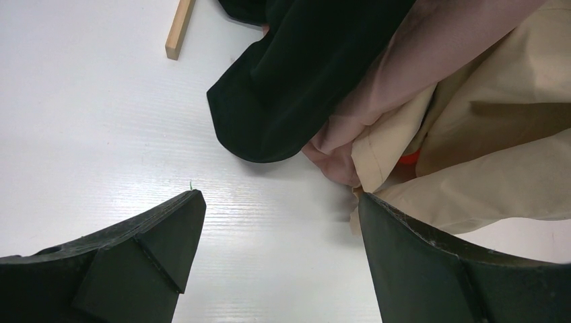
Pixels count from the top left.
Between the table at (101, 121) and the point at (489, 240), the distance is fifty-five centimetres.
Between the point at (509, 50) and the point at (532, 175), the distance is eight centimetres.
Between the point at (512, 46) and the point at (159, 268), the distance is twenty-four centimetres.
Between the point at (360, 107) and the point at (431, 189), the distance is nine centimetres.
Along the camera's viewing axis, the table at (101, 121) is thirty-two centimetres out.
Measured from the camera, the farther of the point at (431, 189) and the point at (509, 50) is the point at (431, 189).
